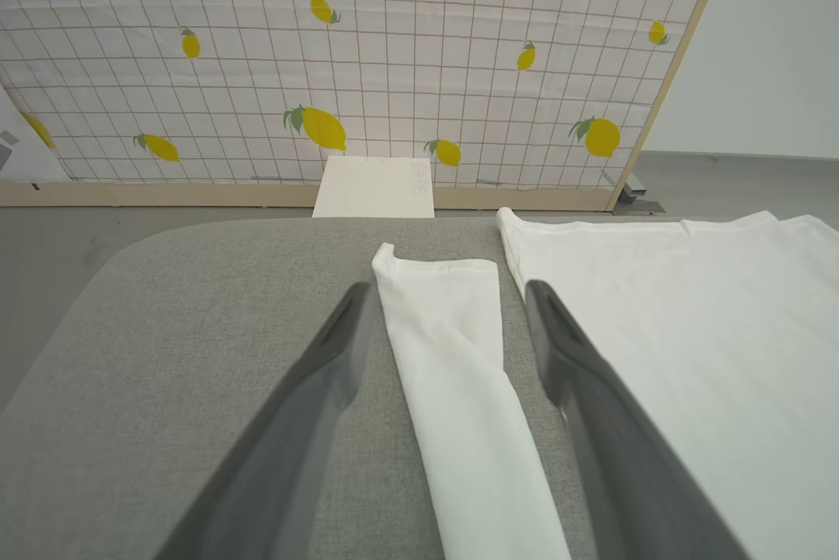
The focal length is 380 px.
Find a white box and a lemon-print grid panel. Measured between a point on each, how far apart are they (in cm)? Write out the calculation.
White box: at (374, 187), depth ~ 76.6 cm
Lemon-print grid panel: at (403, 77), depth ~ 71.7 cm
Gap across the image ~ 20.6 cm
Depth gap = 76.6 - 71.7 = 4.9 cm
Straight-line distance = sqrt(gap across the image**2 + depth gap**2) = sqrt(20.6**2 + 4.9**2) = 21.2 cm
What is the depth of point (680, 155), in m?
1.119
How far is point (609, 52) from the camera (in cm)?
70.2
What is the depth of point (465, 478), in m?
0.207
